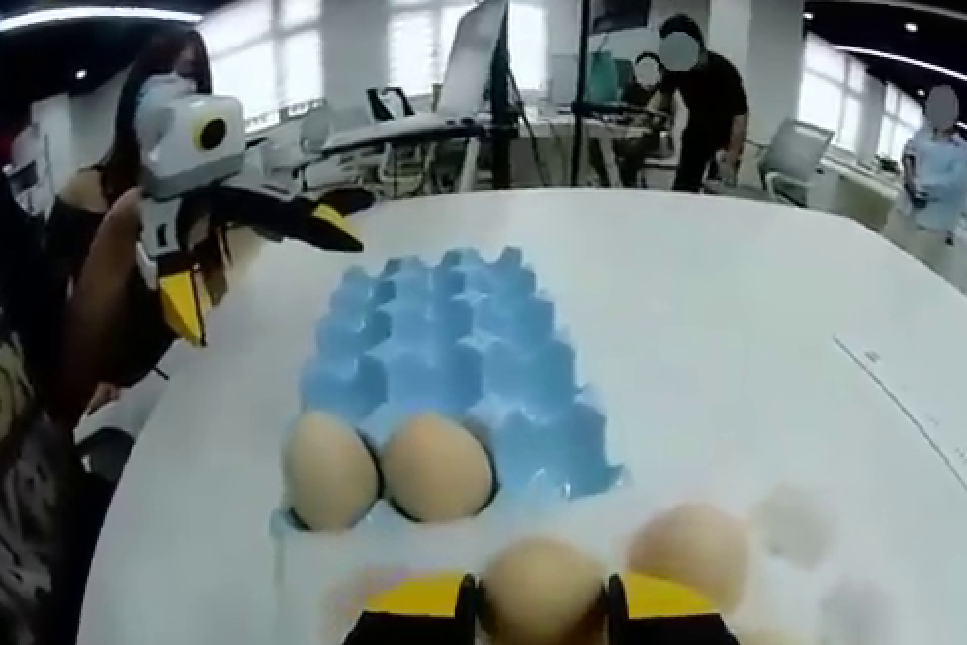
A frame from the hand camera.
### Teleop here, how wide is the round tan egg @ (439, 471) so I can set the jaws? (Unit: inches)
1.6in or so.

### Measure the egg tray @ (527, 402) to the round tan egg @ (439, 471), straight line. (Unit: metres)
Around 0.066m.

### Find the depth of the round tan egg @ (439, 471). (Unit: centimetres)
Approximately 14.1cm.

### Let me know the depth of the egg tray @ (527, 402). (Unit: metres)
Around 0.196m.

